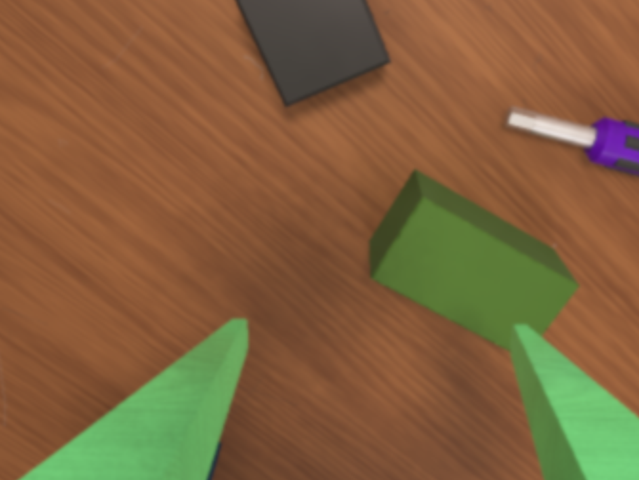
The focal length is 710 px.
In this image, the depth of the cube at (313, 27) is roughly 8.9 in.
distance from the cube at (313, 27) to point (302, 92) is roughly 0.8 in
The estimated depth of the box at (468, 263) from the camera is 10.0 in.
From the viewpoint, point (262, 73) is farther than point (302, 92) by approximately 1.4 in.
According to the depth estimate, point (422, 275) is 10.1 in from the camera.
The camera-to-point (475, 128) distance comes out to 10.8 in.
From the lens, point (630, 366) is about 12.2 in away.
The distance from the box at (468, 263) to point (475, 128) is 2.2 in.
